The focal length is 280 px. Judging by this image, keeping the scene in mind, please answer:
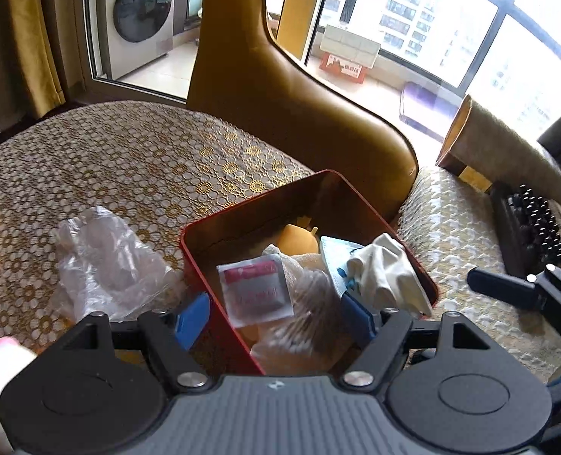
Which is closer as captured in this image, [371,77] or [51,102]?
[51,102]

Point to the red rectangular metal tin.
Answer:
(210, 279)

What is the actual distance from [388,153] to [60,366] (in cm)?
64.6

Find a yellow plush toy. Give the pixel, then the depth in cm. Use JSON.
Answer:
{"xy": [297, 238], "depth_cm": 26.1}

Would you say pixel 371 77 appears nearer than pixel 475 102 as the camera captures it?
No

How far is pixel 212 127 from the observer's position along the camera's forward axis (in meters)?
0.40

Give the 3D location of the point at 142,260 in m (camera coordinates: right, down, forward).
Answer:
(-0.131, 0.032, 0.246)

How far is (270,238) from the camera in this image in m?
0.30

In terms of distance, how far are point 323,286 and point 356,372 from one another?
14.8cm

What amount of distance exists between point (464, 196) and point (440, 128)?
1.49m

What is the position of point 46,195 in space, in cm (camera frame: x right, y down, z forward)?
(-30.8, -4.3, 27.6)

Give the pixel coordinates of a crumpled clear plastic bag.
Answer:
(103, 260)

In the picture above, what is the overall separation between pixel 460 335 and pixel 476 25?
2.43 metres

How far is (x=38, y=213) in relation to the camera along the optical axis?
26.1 centimetres

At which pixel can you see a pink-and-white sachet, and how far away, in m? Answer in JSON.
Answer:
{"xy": [255, 290], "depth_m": 0.205}

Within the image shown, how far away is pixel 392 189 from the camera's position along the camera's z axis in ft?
2.00

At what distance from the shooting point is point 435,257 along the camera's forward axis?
0.42 m

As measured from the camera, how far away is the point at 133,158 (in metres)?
0.34

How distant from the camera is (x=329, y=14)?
1756 millimetres

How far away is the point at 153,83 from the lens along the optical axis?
4.627ft

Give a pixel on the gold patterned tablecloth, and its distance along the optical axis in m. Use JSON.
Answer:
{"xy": [126, 157], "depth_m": 0.336}

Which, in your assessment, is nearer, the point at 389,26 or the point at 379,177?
the point at 379,177
